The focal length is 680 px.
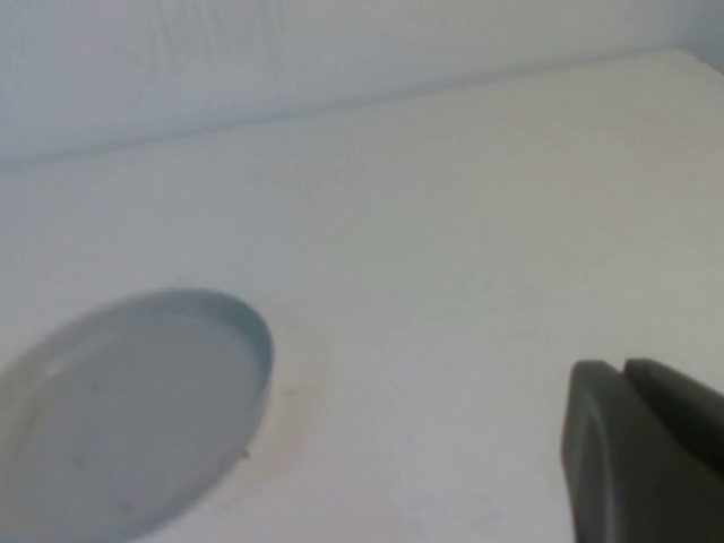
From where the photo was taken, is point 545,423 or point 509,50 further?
point 509,50

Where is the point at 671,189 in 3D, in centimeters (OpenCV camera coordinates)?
(23.3, -7.2, 51.7)

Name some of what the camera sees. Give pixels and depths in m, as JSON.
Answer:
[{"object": "grey-blue plate", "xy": [125, 406], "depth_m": 0.397}]

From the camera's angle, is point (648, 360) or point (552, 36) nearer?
point (648, 360)

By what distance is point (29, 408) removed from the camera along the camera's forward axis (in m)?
0.41

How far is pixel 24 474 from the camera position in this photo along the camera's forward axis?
363 millimetres

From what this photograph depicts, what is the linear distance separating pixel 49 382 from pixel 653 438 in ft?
1.34

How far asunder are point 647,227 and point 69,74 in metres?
0.51

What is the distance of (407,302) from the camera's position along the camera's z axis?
44.4 cm

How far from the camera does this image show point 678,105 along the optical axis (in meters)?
0.64

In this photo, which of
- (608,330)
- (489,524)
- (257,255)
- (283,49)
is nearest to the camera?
(489,524)

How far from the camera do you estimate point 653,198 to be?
0.51 m

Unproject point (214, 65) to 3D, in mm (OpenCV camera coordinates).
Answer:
(-138, -211, 656)

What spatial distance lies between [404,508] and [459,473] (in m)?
0.03

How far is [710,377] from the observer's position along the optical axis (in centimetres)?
35.5

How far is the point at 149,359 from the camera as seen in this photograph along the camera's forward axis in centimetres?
42.9

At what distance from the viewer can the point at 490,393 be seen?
36.8 centimetres

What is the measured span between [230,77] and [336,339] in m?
0.36
